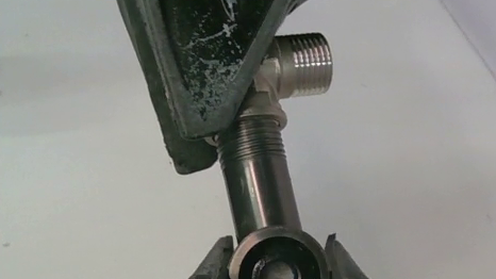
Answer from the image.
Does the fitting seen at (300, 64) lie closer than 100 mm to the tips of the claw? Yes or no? yes
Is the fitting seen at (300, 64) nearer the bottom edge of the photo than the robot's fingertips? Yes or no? no
